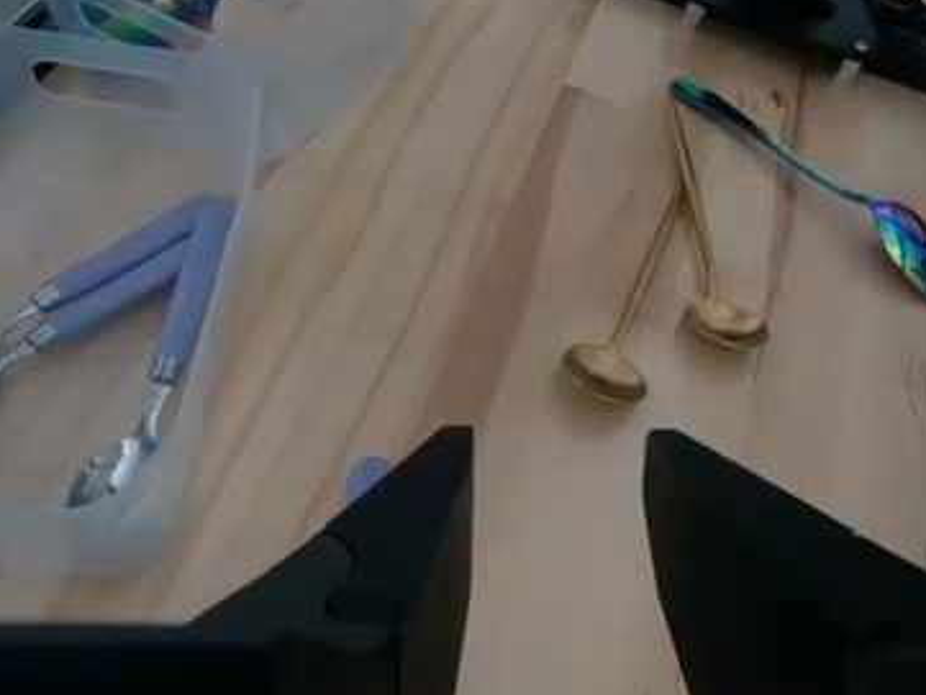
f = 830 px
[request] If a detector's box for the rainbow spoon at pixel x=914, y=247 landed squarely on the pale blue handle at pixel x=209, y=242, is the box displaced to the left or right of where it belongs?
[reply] Left
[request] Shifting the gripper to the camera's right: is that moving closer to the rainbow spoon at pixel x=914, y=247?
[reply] Yes
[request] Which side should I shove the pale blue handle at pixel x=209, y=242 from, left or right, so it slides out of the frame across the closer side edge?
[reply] Right
